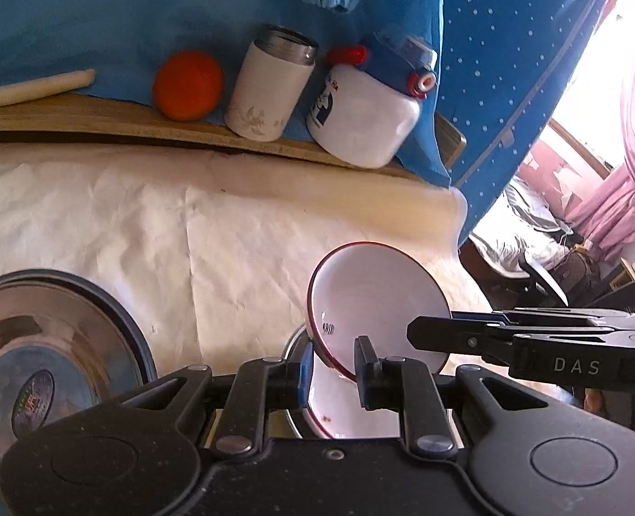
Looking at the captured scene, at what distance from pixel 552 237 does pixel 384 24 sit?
2.01 metres

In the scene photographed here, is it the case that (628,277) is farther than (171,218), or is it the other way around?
(628,277)

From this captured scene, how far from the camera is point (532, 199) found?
2.02 m

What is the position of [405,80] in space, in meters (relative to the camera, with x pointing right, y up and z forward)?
(0.084, 0.175, 0.298)

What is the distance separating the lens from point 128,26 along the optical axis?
25.4 cm

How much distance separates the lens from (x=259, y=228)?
343 millimetres

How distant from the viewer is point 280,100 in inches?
11.86

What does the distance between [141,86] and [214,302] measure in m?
0.24

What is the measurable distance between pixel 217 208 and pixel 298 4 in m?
0.23

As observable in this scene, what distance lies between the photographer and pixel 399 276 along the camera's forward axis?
201 millimetres

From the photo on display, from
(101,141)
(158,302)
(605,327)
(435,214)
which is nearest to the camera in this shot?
(605,327)

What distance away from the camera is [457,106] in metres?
0.48

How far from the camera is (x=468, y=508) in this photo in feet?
0.13

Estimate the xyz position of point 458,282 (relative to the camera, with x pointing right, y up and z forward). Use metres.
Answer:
(0.183, -0.032, 0.420)

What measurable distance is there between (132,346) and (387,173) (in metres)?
0.35

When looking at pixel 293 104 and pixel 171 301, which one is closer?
pixel 171 301

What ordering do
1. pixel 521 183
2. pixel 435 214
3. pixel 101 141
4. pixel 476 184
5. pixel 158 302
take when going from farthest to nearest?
pixel 521 183 > pixel 476 184 > pixel 435 214 > pixel 101 141 > pixel 158 302

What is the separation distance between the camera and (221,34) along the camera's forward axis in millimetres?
278

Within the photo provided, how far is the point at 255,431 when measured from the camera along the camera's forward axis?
64 millimetres

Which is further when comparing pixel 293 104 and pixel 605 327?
pixel 293 104

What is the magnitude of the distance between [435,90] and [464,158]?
0.850ft

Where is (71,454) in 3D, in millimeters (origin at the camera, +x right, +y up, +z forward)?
(-48, -37, 45)

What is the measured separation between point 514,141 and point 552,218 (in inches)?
72.71
